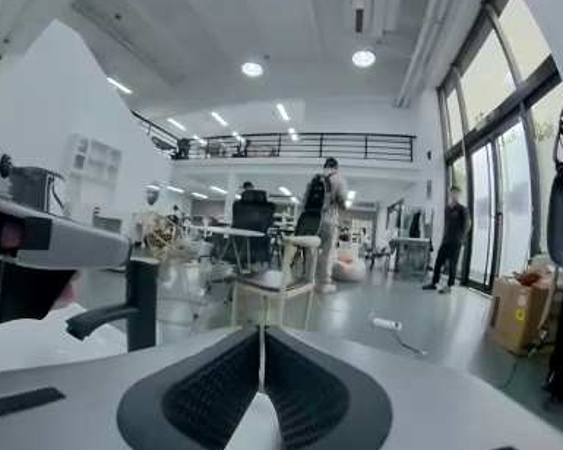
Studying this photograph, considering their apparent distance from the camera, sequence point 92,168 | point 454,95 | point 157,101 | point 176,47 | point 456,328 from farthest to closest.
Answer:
point 157,101 → point 176,47 → point 454,95 → point 92,168 → point 456,328

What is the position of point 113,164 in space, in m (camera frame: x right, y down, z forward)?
(-3.119, -1.125, 3.395)

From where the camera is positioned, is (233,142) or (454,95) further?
(233,142)

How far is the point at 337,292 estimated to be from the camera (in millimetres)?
2628

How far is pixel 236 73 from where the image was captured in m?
5.749

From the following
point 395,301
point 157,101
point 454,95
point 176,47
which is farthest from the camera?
point 157,101

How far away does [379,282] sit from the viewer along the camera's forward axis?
3.378 meters

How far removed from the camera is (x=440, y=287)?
2.948 meters

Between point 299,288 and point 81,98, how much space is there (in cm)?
439.6

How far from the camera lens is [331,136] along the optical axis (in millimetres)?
5894

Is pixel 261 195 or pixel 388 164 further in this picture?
pixel 388 164

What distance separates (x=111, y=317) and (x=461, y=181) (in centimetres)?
502.3

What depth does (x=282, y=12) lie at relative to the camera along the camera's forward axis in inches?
143.14

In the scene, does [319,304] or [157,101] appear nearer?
[319,304]

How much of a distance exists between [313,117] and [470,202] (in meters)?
4.627

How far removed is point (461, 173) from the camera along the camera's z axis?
3572 millimetres

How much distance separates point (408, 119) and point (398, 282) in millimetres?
4535

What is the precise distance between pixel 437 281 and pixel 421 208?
2.179 metres

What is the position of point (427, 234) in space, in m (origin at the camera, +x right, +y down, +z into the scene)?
(3.022, 0.210, 4.170)

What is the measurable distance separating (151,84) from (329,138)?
6.136 meters

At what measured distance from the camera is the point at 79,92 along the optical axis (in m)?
2.473

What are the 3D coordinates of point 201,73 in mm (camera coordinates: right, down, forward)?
(-2411, -4650, 5702)

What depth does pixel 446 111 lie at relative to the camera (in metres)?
4.013
